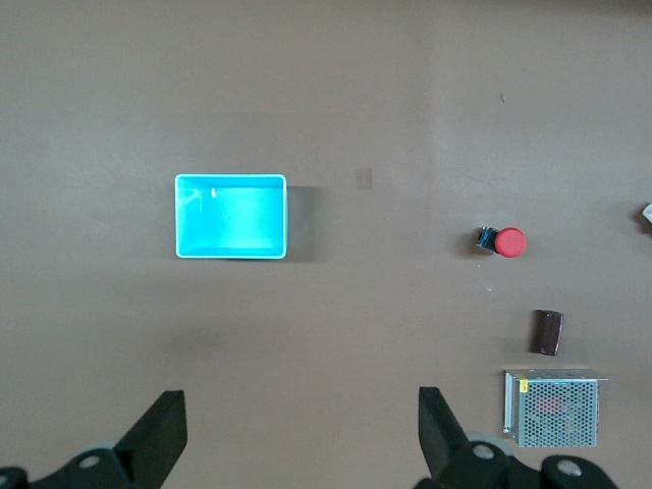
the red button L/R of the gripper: right
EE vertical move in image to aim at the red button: up
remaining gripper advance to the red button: 13.3 inches
